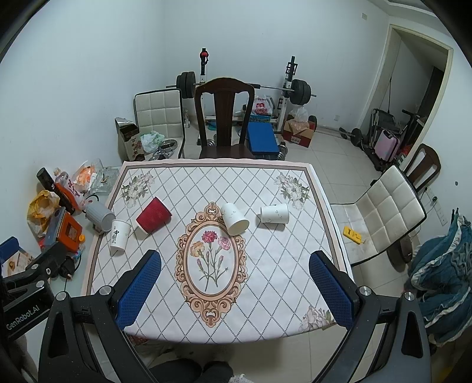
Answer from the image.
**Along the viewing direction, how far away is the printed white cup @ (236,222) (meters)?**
0.543 m

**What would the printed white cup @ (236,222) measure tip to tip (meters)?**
0.106 m

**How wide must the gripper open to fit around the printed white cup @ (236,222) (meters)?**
0.062 m

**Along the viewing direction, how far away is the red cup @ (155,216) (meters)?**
0.541 m

